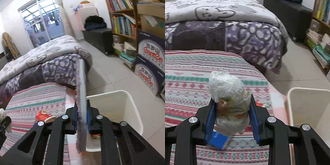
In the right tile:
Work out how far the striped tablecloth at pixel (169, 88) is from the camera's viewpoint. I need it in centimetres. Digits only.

31.5

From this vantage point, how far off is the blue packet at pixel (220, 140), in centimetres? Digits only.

22.9

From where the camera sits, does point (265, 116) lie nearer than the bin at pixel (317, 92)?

Yes.

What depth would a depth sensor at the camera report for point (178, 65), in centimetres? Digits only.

38.3

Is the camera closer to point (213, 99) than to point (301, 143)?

No.

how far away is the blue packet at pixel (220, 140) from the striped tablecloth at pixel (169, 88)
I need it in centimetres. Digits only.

23.7

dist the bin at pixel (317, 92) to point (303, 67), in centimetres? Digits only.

58.4

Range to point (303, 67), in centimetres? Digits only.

90.3

